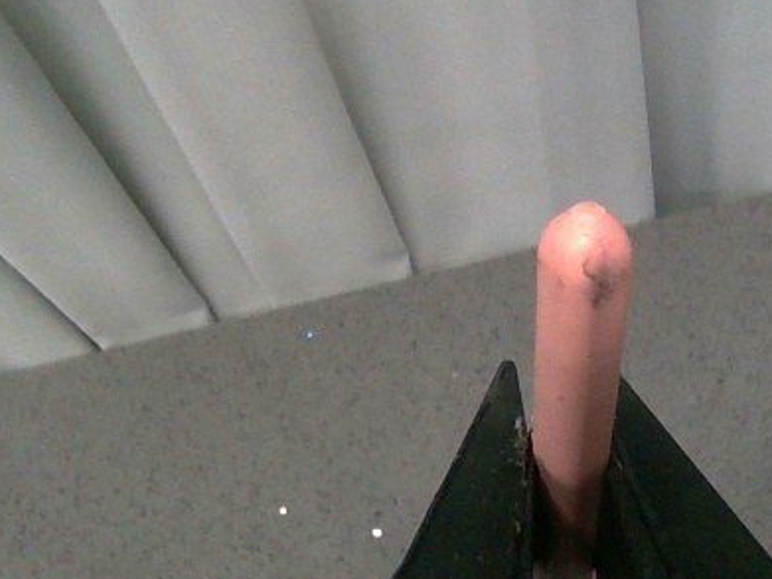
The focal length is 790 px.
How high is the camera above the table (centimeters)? The camera is at 39.7 centimetres.
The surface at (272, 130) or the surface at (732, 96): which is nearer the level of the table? The surface at (732, 96) is lower.
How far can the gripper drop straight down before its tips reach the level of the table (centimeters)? The drop is 31.0 centimetres.
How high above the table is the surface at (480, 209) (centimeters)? It's 3.6 centimetres up.
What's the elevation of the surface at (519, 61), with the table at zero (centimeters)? It's 14.9 centimetres up.
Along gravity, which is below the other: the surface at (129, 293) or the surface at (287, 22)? The surface at (129, 293) is lower.
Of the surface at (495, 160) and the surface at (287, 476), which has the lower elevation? The surface at (287, 476) is lower.
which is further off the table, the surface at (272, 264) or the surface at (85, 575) The surface at (272, 264) is higher.
